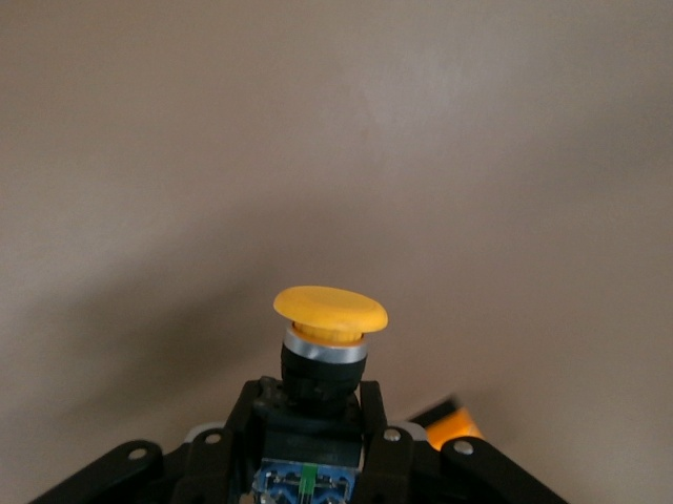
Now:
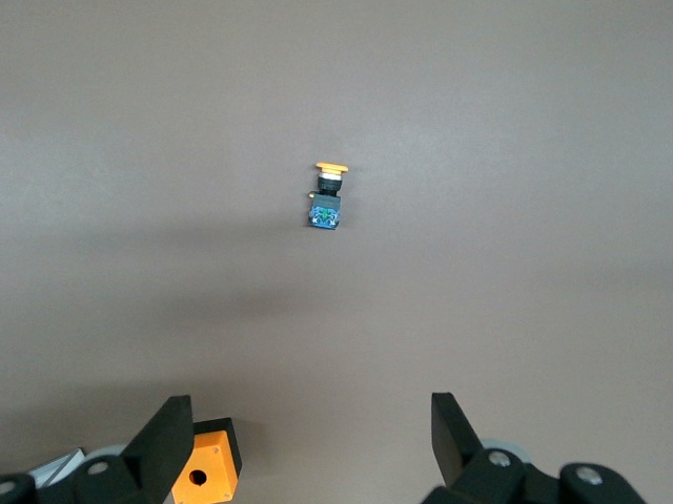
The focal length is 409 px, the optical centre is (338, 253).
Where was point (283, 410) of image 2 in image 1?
[507, 365]
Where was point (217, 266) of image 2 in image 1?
[383, 235]
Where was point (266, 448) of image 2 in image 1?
[502, 413]
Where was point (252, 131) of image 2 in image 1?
[371, 61]
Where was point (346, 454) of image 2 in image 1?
[592, 387]
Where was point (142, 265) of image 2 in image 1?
[300, 267]
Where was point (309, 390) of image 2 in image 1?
[530, 333]
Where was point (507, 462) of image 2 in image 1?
on the gripper
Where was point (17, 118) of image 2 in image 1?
[106, 157]
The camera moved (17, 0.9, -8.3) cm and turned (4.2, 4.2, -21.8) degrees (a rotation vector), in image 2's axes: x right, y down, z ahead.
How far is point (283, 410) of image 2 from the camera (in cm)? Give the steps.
Match in image 1: (507, 365)
Lens distortion: small
Corrected for the turn = (507, 365) rotated by (-4.2, -4.2, 21.8) degrees = (419, 444)
Parallax in x = 419 - 283 = 136 px
Pixels from centre = 419 - 338 = 81 px
Depth = (focal length * move right - pixels from centre * move ahead) / parallax = (409 * 17 - 81 * (-8.3)) / 136 = (6953 - (-672.3)) / 136 = 7625.3 / 136 = 56.1 cm
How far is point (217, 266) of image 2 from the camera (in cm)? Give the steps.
Match in image 1: (383, 235)
Lens distortion: small
Corrected for the turn = (383, 235) rotated by (-4.2, -4.2, 21.8) degrees = (351, 277)
Parallax in x = 351 - 217 = 134 px
Pixels from centre = 351 - 338 = 13 px
Depth = (focal length * move right - pixels from centre * move ahead) / parallax = (409 * 17 - 13 * (-8.3)) / 134 = (6953 - (-107.9)) / 134 = 7060.9 / 134 = 52.7 cm
